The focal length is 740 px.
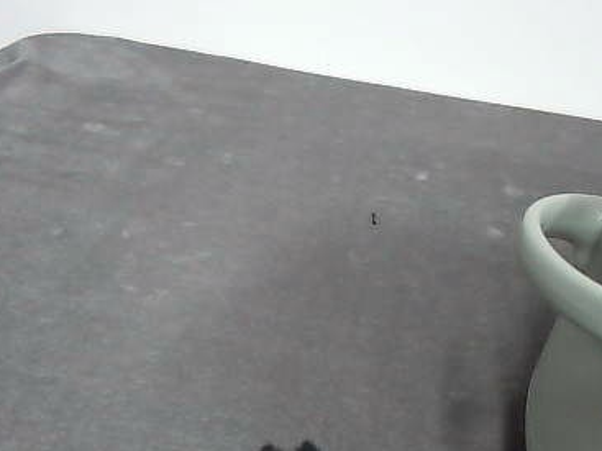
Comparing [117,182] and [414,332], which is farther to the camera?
[117,182]

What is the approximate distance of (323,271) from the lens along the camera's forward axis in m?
0.414

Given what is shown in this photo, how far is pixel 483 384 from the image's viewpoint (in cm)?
34.3

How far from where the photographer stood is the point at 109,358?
1.066ft

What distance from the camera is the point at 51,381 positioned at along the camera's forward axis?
0.307 metres

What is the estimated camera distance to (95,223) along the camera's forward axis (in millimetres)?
427

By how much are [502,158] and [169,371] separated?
1.238ft

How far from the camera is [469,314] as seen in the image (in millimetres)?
394

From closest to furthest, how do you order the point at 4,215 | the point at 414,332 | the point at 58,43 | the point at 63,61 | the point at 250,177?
the point at 414,332, the point at 4,215, the point at 250,177, the point at 63,61, the point at 58,43

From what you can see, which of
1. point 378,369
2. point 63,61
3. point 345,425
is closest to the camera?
point 345,425

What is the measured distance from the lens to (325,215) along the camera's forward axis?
47.6cm

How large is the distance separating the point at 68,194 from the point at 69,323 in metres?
0.134

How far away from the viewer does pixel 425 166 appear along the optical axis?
22.43 inches

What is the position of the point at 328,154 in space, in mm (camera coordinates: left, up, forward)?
(-21, 53, 565)

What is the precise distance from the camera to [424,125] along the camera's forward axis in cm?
65.3

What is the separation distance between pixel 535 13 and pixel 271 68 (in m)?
0.247

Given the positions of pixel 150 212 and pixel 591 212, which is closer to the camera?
pixel 591 212

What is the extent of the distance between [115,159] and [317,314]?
0.207 meters

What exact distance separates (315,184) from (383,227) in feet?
0.220

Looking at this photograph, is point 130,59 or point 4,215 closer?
point 4,215

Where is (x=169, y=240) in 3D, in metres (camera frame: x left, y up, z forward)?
(0.074, -0.008, 0.423)

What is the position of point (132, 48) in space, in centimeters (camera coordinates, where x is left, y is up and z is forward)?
(16.5, 17.2, 74.6)

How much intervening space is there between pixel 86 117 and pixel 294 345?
0.987 feet
